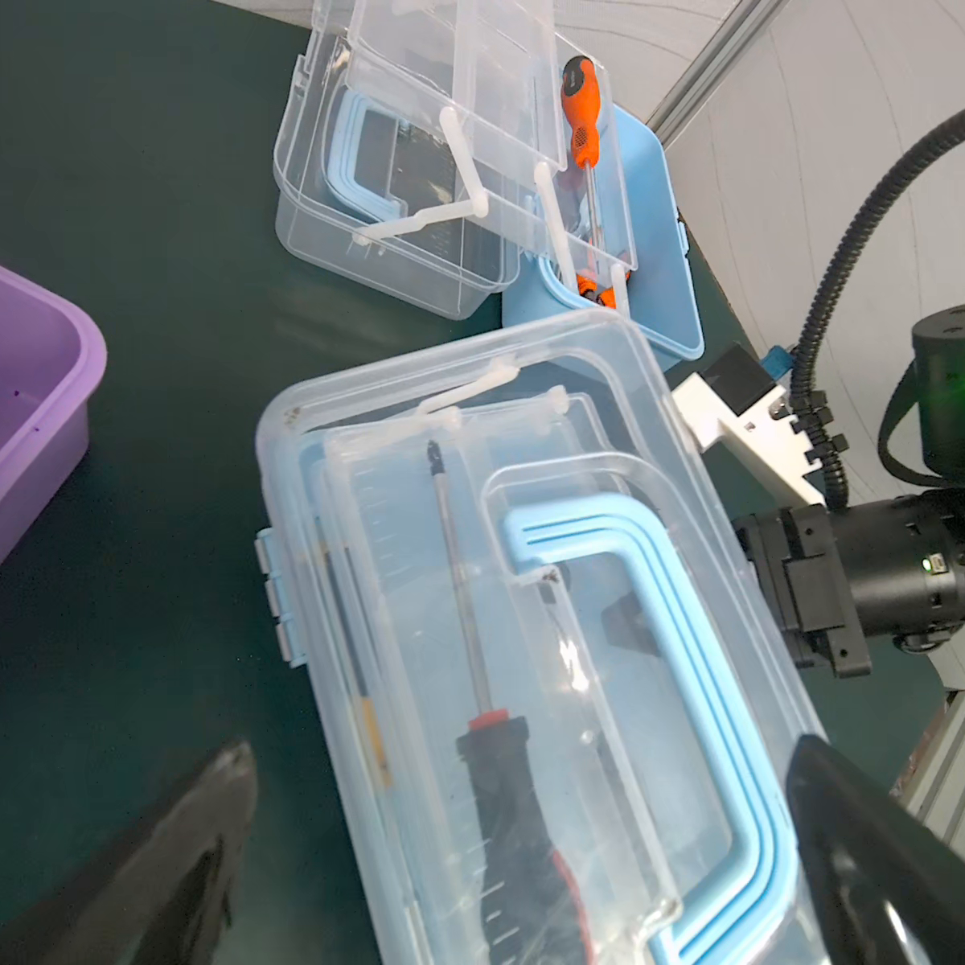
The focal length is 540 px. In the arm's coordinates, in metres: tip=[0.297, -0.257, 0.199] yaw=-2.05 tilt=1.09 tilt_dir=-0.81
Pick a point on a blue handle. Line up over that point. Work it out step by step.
Blue handle: pixel (739, 902)
Going straight down, the gripper lands at: (374, 789)
Gap right in the picture ≈ 0.103 m
Gap up in the picture ≈ -0.027 m
Picture right, in the arm's axes = (cos(yaw), sin(yaw)) = (cos(-2.05), sin(-2.05)) = (-0.461, -0.887)
Picture up, in the arm's axes = (-sin(yaw), cos(yaw)) = (0.887, -0.461)
Move = gap right · picture right + gap up · picture up = 0.103 · (-0.461, -0.887) + (-0.027) · (0.887, -0.461) = (-0.071, -0.079) m
Goal = tip + move = (0.297, -0.257) + (-0.071, -0.079) = (0.226, -0.336) m
Distance to move = √((-0.071)² + (-0.079)²) = 0.106 m
Already lined up (within 0.02 m)? 0.106 ≥ 0.02, so no
